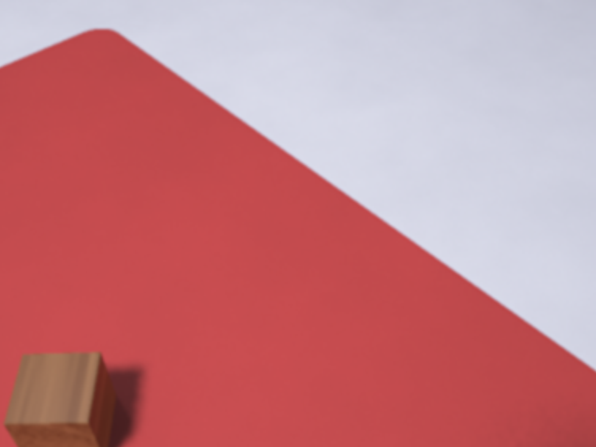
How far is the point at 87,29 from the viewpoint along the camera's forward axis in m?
0.403

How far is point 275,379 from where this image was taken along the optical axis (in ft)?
0.749

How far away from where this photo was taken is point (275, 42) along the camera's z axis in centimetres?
38.7

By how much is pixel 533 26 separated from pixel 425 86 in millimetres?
81

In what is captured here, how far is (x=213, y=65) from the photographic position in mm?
371

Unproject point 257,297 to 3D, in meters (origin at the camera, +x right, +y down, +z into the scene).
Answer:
(-0.015, 0.027, 0.254)

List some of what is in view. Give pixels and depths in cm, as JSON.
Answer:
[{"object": "cube", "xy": [62, 408], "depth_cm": 19.2}]

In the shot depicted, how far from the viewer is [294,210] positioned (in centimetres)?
28.8

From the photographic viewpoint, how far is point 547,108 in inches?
13.27

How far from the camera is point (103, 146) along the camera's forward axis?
321 millimetres

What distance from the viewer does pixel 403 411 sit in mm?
220

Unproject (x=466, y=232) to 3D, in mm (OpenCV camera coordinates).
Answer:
(65, 4, 279)
